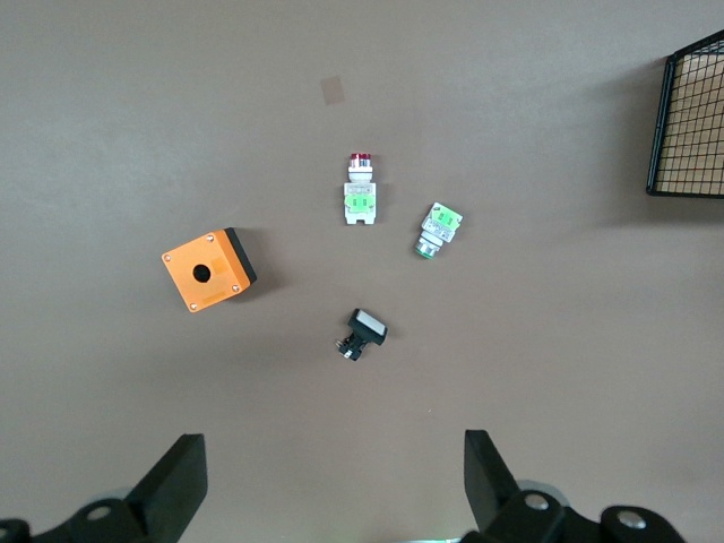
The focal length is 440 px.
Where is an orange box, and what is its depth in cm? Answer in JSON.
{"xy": [209, 268], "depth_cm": 50.6}
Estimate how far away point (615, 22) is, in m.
0.49
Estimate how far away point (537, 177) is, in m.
0.53
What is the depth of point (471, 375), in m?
0.59
